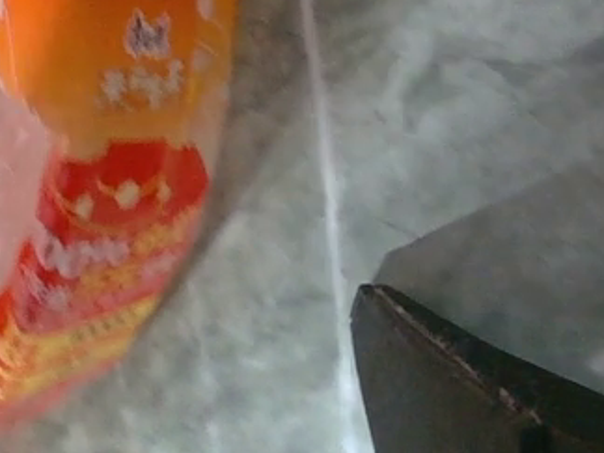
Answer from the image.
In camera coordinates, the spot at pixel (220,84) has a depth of 15 centimetres.
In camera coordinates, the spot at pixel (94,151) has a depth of 12 centimetres.
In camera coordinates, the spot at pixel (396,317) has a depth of 13 centimetres.
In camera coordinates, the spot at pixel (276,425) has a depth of 18 centimetres.
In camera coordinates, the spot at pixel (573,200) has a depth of 13 centimetres.
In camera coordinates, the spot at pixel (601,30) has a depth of 12 centimetres.
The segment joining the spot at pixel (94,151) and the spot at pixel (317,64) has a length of 5 centimetres.
